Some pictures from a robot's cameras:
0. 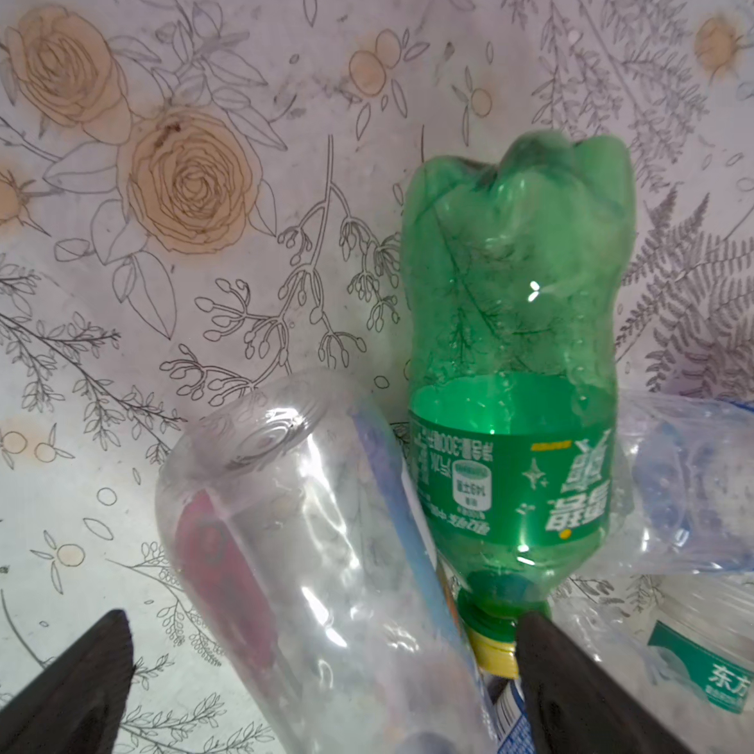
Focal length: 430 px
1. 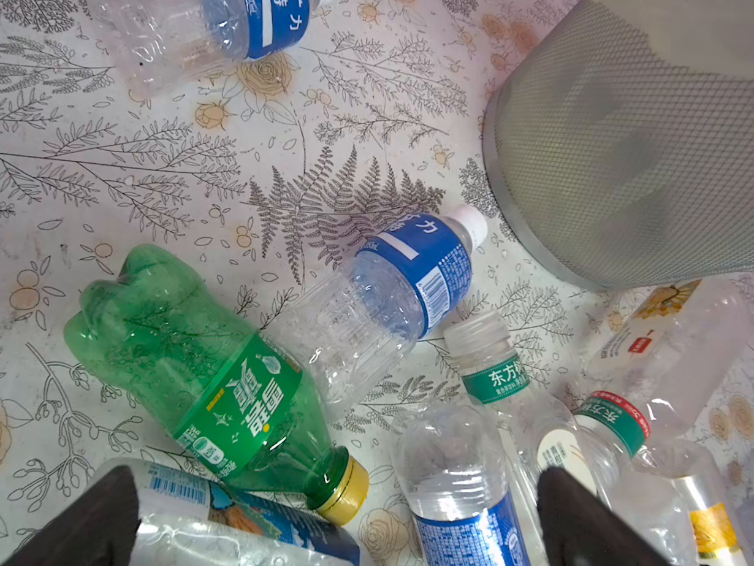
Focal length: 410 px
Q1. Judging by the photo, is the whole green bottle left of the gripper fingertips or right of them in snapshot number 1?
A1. left

